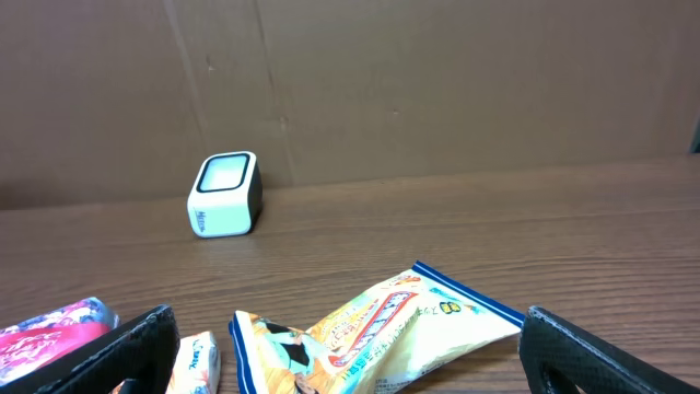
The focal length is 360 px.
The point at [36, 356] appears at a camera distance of 26.8 cm.
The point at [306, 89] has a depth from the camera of 58.2 cm.
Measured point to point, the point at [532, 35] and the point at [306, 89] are 34.9 cm apart.
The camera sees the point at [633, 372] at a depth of 6.1 cm.
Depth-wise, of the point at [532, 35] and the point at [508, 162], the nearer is the point at [532, 35].
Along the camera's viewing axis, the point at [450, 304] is 29.1 cm out.
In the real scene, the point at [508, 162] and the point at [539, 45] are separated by 18.6 cm, point to point.
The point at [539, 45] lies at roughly 52.1 cm from the camera.
